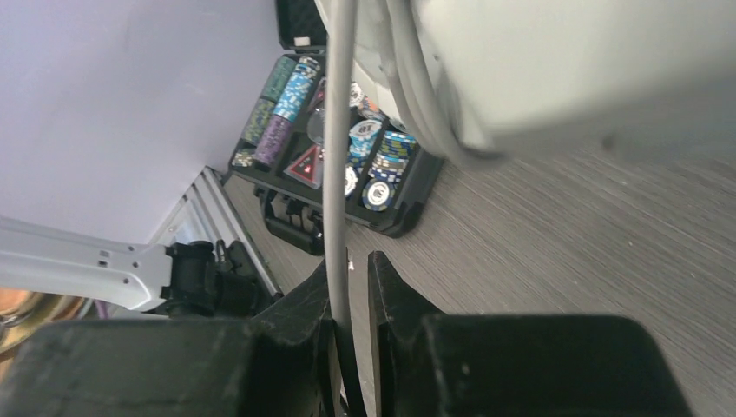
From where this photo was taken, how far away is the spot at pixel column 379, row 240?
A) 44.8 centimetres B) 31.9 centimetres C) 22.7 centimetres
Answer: A) 44.8 centimetres
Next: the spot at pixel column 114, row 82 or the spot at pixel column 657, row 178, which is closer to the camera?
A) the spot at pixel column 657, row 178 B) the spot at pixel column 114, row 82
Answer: A) the spot at pixel column 657, row 178
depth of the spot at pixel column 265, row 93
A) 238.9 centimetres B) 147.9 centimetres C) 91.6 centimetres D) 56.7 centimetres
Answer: D) 56.7 centimetres
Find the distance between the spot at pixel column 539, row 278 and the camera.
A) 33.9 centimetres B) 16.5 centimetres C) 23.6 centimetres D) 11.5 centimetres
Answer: A) 33.9 centimetres
